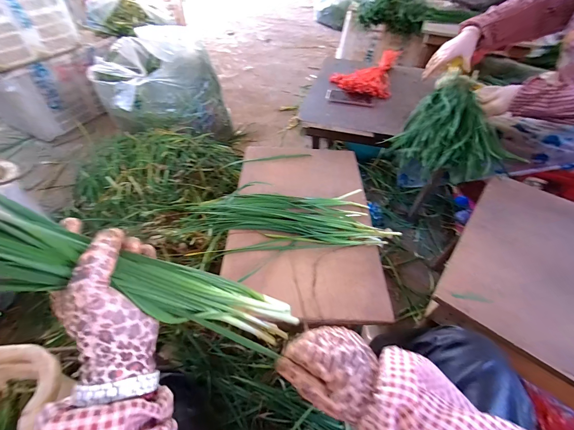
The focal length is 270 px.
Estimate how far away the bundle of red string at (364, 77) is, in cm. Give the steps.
Opposite edges: (329, 81), (400, 52)
Physical size ≈ 30.7 cm
Size in the image = √((400 - 329)² + (81 - 52)²) = 77 px
Depth = focal length × physical size / size in the image = 270 × 30.7 / 77 = 107.6 cm
